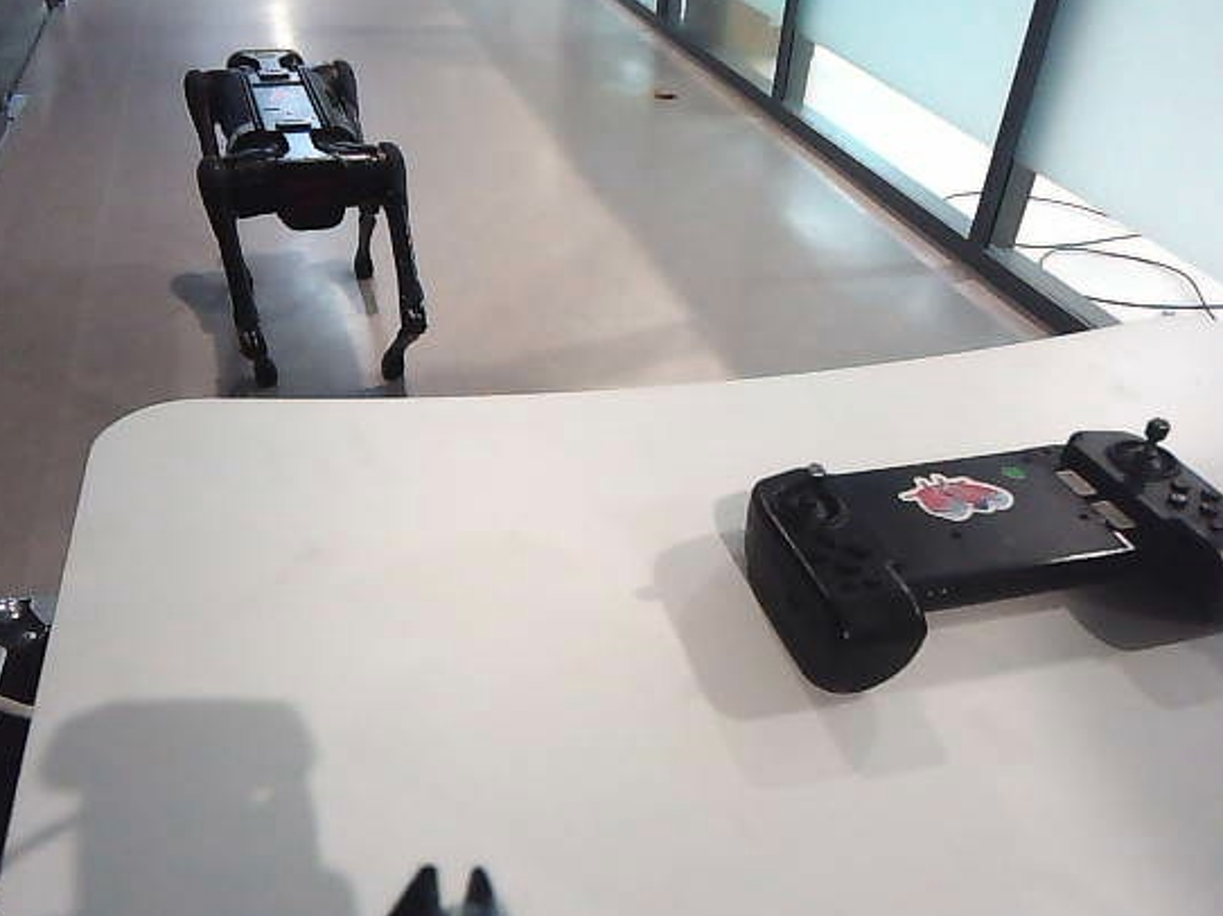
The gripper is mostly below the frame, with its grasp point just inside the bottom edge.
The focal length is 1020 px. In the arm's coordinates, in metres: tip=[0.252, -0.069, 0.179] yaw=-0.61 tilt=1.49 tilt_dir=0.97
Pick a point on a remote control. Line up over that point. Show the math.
Remote control: at (1002, 540)
Where the gripper would land: below the picture
Offset right in the picture ≈ 0.201 m
Offset up in the picture ≈ 0.309 m
Picture right, in the arm's axes = (cos(yaw), sin(yaw)) = (cos(-0.61), sin(-0.61)) = (0.820, -0.573)
Picture up, in the arm's axes = (-sin(yaw), cos(yaw)) = (0.573, 0.820)
Move = offset right × picture right + offset up × picture up = 0.201 × (0.820, -0.573) + 0.309 × (0.573, 0.820) = (0.342, 0.138) m
New position = tip + move = (0.252, -0.069) + (0.342, 0.138) = (0.594, 0.069) m
Length of the move = √(0.342² + 0.138²) = 0.369 m
Already lined up (within 0.02 m)? 0.369 ≥ 0.02, so no
